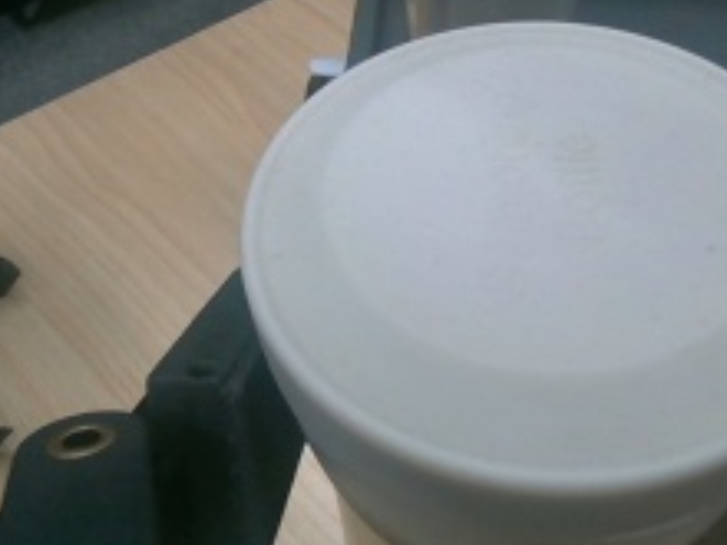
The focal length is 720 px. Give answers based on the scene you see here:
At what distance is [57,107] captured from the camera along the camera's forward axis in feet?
1.573

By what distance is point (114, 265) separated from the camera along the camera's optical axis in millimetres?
396

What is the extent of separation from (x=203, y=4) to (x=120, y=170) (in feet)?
4.337

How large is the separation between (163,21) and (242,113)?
1.261 m

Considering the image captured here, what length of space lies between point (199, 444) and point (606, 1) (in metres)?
0.319

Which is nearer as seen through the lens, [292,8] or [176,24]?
[292,8]

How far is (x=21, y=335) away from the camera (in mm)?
372

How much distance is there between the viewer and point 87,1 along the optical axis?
1643 mm

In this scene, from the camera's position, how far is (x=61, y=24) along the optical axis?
159.5 centimetres

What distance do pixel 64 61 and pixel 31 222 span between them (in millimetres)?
1240

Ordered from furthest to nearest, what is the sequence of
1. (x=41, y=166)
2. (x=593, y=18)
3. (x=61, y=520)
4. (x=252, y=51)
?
(x=252, y=51) → (x=41, y=166) → (x=593, y=18) → (x=61, y=520)

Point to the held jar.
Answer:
[546,285]

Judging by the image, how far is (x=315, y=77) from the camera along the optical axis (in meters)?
0.328

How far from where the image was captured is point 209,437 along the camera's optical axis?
0.233 feet

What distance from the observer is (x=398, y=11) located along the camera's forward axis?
309mm

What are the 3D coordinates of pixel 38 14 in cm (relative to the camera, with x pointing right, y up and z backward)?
(-67.5, 54.3, -157.7)

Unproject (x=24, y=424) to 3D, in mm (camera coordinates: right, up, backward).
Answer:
(-149, -68, -342)

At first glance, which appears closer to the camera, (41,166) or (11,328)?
(11,328)
